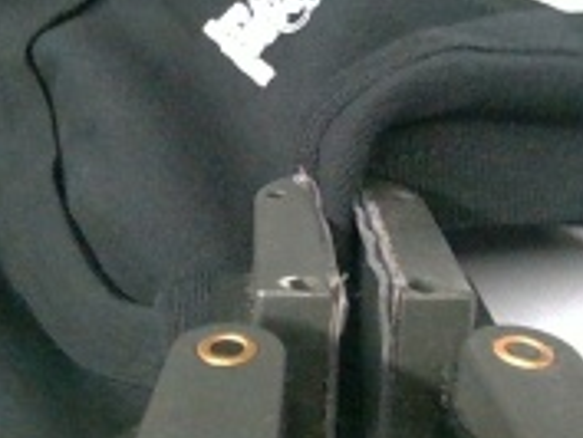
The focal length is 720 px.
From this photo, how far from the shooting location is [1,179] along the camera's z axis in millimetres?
185

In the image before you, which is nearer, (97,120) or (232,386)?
(232,386)

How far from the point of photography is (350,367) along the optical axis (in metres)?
0.088

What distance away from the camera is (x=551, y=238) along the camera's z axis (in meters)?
0.125

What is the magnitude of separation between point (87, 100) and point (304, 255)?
0.112m

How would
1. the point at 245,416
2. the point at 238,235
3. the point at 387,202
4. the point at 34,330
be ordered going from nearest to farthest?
the point at 245,416
the point at 387,202
the point at 238,235
the point at 34,330

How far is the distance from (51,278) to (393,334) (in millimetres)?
111

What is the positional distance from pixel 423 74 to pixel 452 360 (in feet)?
0.121

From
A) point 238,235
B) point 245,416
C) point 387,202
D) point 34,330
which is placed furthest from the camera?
point 34,330

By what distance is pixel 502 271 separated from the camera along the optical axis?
0.409ft

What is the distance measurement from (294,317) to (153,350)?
0.233ft

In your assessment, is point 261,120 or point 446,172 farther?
point 261,120

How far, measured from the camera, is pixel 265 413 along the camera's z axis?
62 mm

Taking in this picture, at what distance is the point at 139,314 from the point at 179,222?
0.020m

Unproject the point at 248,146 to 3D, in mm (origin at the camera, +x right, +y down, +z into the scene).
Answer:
(-9, -16, 152)

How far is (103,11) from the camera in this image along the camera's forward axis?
18.6 cm

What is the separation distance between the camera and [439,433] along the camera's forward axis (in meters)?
0.078

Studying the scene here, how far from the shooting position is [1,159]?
0.187 meters

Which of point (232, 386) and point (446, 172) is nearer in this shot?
point (232, 386)

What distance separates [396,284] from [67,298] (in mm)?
106

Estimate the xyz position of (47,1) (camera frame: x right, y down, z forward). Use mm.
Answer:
(-67, -60, 192)

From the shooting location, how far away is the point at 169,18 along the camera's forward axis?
17.8 centimetres

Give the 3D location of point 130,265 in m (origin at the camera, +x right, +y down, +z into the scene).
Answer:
(-0.035, 0.010, 0.154)
